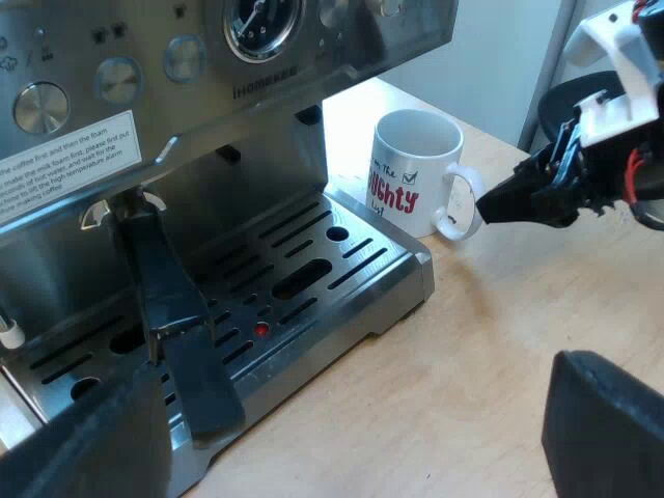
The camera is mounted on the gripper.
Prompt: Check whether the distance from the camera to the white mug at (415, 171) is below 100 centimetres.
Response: Yes

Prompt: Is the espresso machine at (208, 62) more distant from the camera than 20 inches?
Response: No

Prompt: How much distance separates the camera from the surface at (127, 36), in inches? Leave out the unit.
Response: 9.0

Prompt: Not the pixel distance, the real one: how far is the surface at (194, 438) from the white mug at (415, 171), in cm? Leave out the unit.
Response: 36.7

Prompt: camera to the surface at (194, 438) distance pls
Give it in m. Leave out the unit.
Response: 0.225

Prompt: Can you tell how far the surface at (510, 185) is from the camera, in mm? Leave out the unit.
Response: 475

